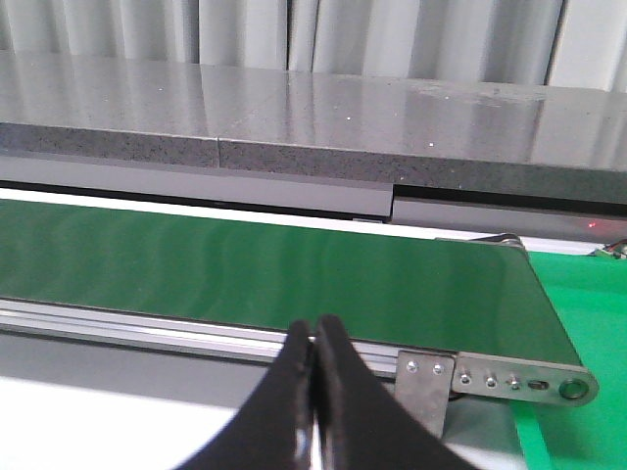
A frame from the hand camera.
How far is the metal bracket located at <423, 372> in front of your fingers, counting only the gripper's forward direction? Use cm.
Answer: 15.1
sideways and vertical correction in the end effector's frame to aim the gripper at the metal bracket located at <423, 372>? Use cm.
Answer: 6.6 to the right, 12.1 down
